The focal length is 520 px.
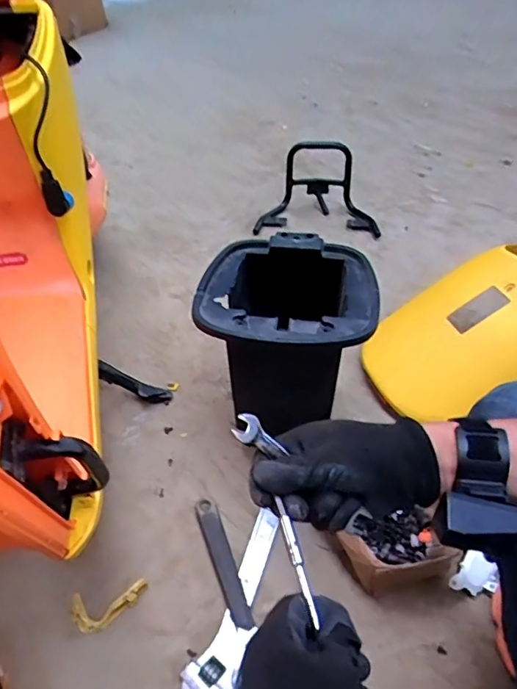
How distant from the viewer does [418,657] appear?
2.296 feet

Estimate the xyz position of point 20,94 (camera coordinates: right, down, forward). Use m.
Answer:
(-0.321, -0.338, 0.698)

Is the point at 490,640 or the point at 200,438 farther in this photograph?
the point at 200,438

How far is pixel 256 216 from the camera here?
152.4cm

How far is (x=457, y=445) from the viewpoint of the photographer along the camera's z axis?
0.387 metres

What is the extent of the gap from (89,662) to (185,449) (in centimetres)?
35.4

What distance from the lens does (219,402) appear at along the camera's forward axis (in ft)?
3.304

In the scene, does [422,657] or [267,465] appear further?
[422,657]

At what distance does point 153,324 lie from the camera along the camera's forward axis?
117.4 centimetres

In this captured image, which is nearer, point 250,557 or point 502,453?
point 502,453

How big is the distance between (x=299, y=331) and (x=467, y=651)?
49.4 centimetres

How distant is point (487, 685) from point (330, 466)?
0.529 metres

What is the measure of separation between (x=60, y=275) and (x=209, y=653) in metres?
0.614

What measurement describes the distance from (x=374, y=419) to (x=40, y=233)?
67.5 centimetres

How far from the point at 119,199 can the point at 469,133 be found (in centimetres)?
133.8

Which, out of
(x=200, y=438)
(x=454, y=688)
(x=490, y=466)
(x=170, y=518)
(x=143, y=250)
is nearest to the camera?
(x=490, y=466)

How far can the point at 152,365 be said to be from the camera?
3.526ft

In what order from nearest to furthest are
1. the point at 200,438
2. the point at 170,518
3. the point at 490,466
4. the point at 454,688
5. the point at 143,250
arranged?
the point at 490,466 < the point at 454,688 < the point at 170,518 < the point at 200,438 < the point at 143,250

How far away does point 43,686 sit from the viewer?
2.193 feet

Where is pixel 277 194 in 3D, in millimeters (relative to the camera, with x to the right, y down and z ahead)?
(57, -443, 1525)

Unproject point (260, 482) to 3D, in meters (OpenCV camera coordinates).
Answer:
(0.001, 0.103, 0.383)

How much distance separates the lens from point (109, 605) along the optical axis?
2.439ft

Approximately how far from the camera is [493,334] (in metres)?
0.960
